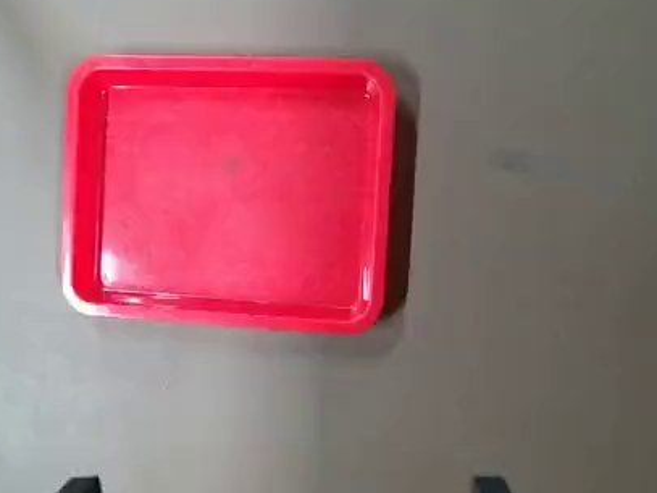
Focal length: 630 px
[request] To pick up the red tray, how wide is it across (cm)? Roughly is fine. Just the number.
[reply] 33
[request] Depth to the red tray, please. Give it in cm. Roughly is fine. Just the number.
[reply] 65
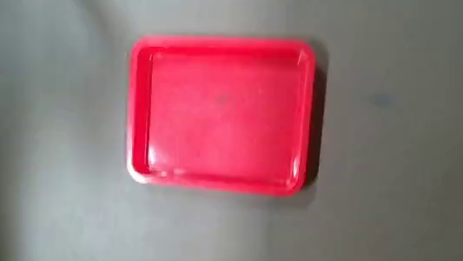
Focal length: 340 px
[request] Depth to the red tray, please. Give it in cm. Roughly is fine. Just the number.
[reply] 62
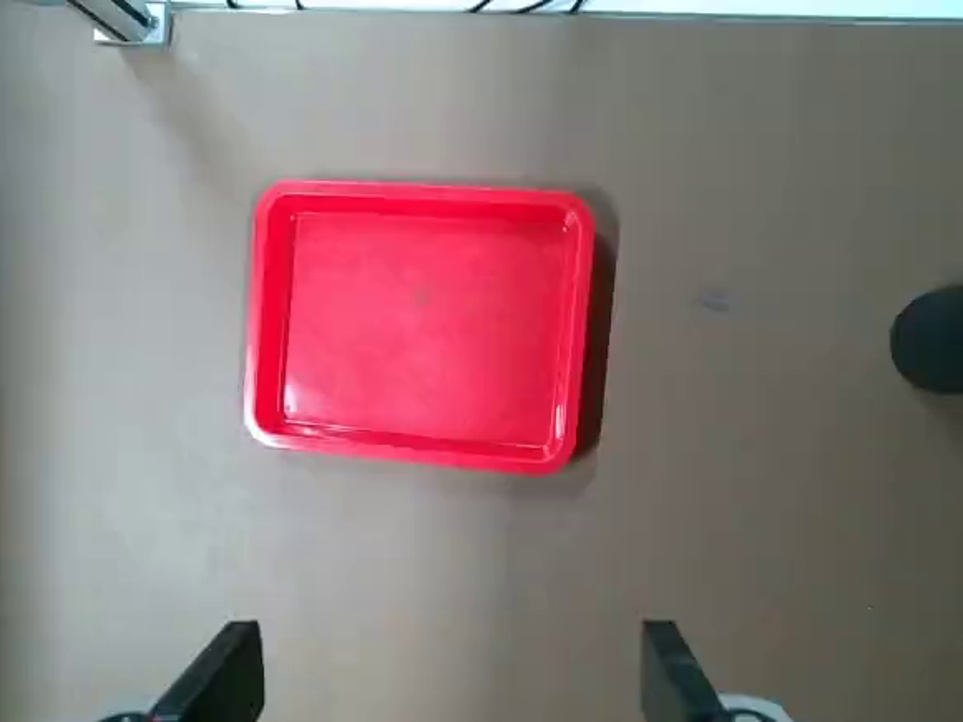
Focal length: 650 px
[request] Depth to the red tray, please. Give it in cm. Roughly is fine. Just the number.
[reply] 65
